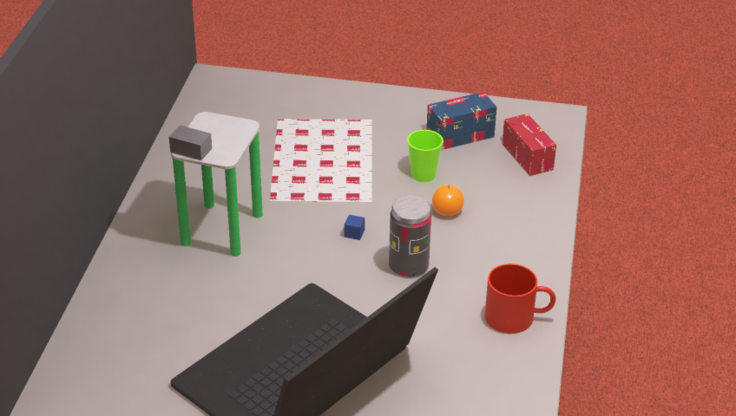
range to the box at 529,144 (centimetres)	282
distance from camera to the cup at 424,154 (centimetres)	277
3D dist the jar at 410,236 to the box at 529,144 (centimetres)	44
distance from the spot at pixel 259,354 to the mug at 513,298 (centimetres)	46
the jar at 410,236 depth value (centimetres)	252
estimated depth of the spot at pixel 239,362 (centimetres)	239
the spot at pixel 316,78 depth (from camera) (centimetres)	314
